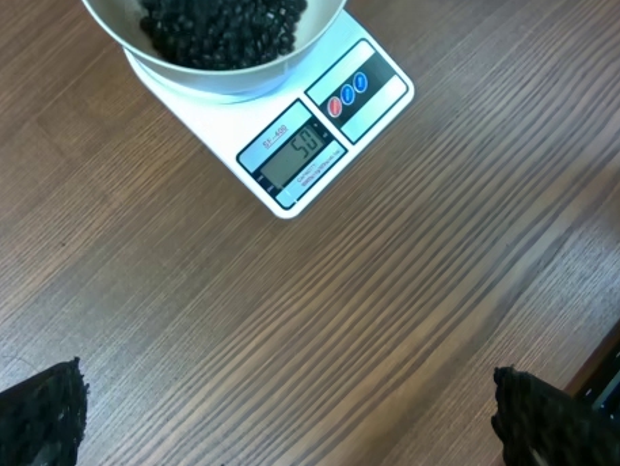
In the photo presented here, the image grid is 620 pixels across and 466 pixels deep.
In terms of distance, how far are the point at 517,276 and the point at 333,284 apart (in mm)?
152

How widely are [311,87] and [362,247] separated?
129 mm

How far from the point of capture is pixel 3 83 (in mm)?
328

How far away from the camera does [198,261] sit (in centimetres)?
33.1

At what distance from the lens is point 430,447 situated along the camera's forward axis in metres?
0.337

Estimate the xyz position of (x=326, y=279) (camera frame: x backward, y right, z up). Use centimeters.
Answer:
(-34.1, 1.2, -3.6)

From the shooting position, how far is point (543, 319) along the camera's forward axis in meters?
0.359

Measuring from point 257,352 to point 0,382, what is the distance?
0.182 m

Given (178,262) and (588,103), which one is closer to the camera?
(178,262)

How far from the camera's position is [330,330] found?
1.105 ft

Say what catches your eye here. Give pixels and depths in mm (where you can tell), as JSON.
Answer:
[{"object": "white scale", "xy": [326, 129], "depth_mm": 334}, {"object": "white bowl", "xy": [124, 22]}]

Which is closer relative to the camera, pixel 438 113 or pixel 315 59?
pixel 315 59

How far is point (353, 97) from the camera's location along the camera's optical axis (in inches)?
13.34

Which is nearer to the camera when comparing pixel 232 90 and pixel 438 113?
pixel 232 90

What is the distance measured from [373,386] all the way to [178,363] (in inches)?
5.81

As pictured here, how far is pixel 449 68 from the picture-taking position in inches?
14.69

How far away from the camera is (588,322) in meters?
0.363

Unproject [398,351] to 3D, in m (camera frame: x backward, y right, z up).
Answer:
(-0.342, 0.068, -0.091)
